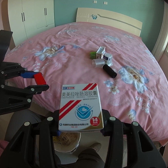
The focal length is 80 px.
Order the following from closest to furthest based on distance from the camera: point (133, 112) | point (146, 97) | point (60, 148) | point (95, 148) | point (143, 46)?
1. point (133, 112)
2. point (146, 97)
3. point (60, 148)
4. point (95, 148)
5. point (143, 46)

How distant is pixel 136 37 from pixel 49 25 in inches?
100.97

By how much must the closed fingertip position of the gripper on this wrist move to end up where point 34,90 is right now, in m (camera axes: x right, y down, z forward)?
(-0.093, -0.025, 0.005)

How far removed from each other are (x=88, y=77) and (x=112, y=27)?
1827mm

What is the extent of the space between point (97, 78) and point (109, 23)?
2.044 metres

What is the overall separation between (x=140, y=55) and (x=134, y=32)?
4.854 ft

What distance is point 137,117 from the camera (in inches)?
10.34

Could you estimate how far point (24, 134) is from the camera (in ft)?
0.144

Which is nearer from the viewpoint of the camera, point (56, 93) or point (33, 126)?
point (33, 126)

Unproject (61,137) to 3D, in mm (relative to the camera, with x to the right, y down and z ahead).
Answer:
(-212, 505, 606)

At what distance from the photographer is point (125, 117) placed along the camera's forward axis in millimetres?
268

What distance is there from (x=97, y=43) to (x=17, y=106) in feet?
2.537

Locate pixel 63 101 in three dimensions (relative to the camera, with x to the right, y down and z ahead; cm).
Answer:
(-2.3, 1.9, 8.2)

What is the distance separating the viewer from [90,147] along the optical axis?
55.9cm

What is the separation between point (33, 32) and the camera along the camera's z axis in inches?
60.95

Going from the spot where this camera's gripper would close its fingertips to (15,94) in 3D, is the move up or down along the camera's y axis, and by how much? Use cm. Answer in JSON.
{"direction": "up", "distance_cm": 2.0}

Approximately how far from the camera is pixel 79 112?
0.075m

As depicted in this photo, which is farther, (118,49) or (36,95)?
(118,49)

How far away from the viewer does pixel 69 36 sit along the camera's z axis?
0.745 metres

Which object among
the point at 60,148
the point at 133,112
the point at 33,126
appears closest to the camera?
the point at 33,126

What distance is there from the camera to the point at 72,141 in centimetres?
59.1

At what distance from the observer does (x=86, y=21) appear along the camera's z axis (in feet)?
5.625

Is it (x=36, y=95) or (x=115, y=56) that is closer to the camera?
(x=36, y=95)

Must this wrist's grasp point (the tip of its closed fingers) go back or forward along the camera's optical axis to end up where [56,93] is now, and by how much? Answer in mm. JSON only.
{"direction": "forward", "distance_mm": 203}

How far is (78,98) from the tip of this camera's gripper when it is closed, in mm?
50

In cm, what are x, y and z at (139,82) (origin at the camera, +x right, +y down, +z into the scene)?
(33.0, -0.7, 38.4)

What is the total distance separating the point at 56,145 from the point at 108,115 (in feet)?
1.708
